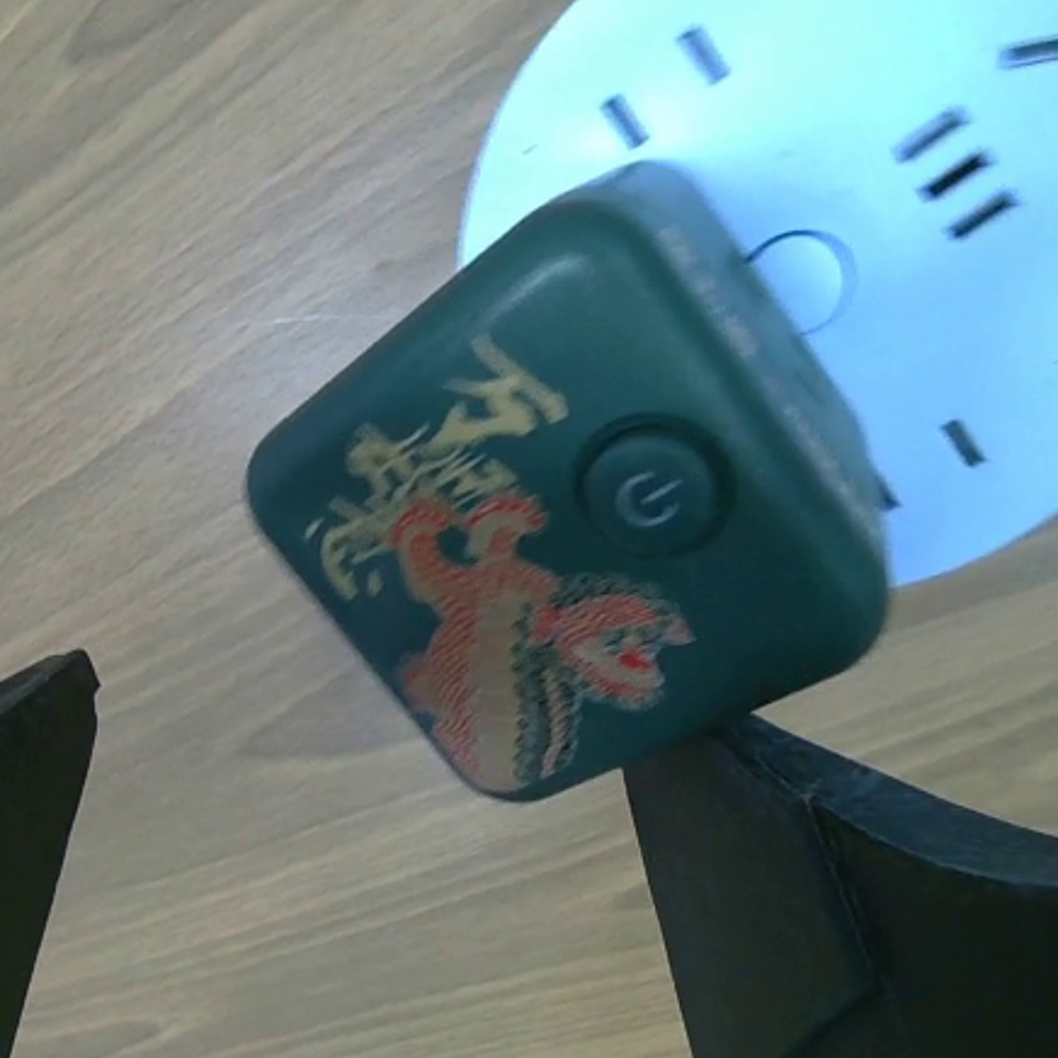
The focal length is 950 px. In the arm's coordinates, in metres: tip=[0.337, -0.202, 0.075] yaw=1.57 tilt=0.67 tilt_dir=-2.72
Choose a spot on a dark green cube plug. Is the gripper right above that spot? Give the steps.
Dark green cube plug: at (564, 544)
Where the gripper would land: (446, 572)
Gap right in the image ≈ 0.037 m
Gap up in the image ≈ 0.033 m
Image right, in the arm's axes = (cos(yaw), sin(yaw)) = (cos(1.57), sin(1.57)) = (0.001, 1.000)
Image up, in the arm's axes = (-sin(yaw), cos(yaw)) = (-1.000, 0.001)
Move = gap right × image right + gap up × image up = 0.037 × (0.001, 1.000) + 0.033 × (-1.000, 0.001) = (-0.033, 0.037) m
Goal = tip + move = (0.337, -0.202) + (-0.033, 0.037) = (0.304, -0.165) m
Length of the move = √((-0.033)² + 0.037²) = 0.050 m
Lined up (within 0.02 m)? 0.050 ≥ 0.02, so no
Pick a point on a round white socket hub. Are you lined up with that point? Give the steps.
Round white socket hub: at (823, 192)
Where the gripper would land: (446, 572)
Gap right in the image ≈ 0.062 m
Gap up in the image ≈ 0.069 m
Image right, in the arm's axes = (cos(yaw), sin(yaw)) = (cos(1.57), sin(1.57)) = (0.001, 1.000)
Image up, in the arm's axes = (-sin(yaw), cos(yaw)) = (-1.000, 0.001)
Move = gap right × image right + gap up × image up = 0.062 × (0.001, 1.000) + 0.069 × (-1.000, 0.001) = (-0.069, 0.062) m
Goal = tip + move = (0.337, -0.202) + (-0.069, 0.062) = (0.268, -0.140) m
Length of the move = √((-0.069)² + 0.062²) = 0.093 m
Lined up (within 0.02 m)? 0.093 ≥ 0.02, so no
